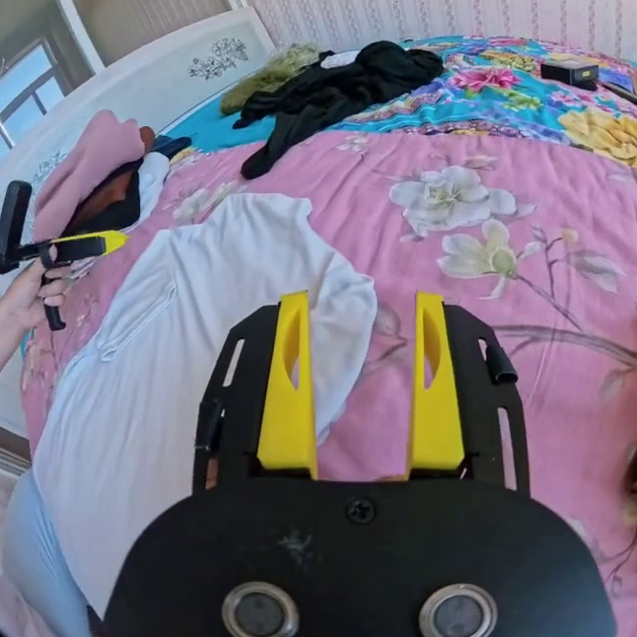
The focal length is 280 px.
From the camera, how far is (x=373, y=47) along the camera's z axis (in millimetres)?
340

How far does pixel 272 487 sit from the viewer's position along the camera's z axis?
0.05m

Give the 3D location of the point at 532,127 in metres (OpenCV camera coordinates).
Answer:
(0.263, -0.238, 0.222)

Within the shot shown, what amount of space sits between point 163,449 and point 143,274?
0.25m

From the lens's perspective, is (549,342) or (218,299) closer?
(549,342)

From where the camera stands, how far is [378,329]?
0.587ft

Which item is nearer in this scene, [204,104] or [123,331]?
[123,331]

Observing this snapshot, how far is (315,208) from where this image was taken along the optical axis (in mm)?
262

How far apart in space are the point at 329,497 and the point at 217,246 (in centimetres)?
31.0

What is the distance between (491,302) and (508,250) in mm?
45

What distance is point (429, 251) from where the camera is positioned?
0.19 meters

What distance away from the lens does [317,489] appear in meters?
0.05

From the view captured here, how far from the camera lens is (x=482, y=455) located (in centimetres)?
5.6

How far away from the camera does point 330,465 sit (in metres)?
0.15

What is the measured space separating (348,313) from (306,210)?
0.12 meters

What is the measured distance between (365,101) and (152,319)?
476 millimetres

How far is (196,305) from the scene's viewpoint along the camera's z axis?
277 millimetres

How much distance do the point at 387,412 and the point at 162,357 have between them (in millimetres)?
228

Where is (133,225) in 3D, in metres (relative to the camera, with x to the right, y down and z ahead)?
(-0.362, -0.167, 0.454)

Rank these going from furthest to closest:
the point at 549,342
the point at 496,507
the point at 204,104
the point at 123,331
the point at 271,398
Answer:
1. the point at 204,104
2. the point at 123,331
3. the point at 549,342
4. the point at 271,398
5. the point at 496,507

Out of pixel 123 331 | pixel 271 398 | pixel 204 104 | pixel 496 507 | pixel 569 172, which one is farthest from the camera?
pixel 204 104

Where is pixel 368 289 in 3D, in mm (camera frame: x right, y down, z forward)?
(35, -20, 191)
